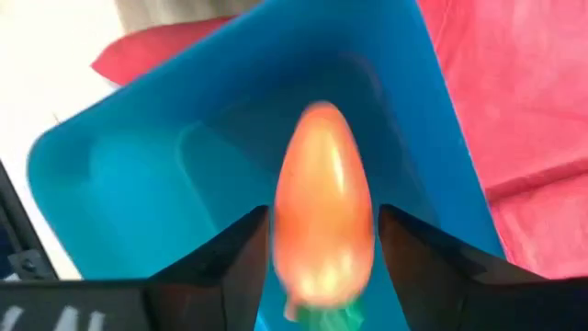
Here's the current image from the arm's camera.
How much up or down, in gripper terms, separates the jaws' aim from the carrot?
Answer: 1.0cm up
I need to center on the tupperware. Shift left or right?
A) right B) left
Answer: B
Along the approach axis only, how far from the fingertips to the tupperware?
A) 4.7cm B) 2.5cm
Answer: B
